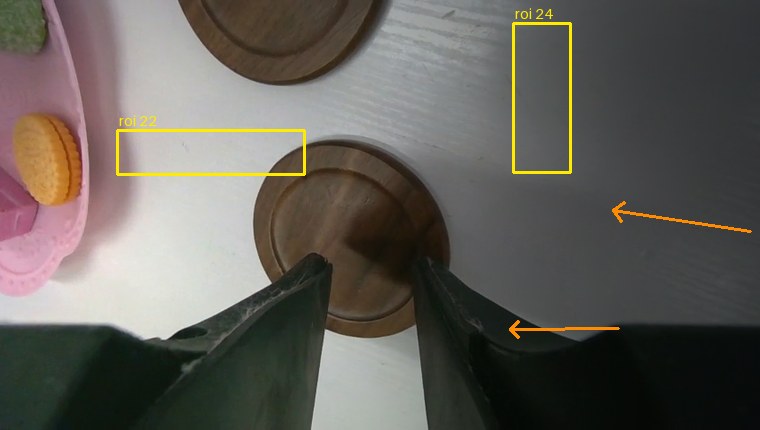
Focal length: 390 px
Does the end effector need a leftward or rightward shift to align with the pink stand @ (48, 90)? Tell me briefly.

That's left.

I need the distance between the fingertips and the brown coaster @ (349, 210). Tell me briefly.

About 0.9 inches straight-line.

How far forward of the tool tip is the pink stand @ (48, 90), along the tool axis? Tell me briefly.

Approximately 3.5 inches.

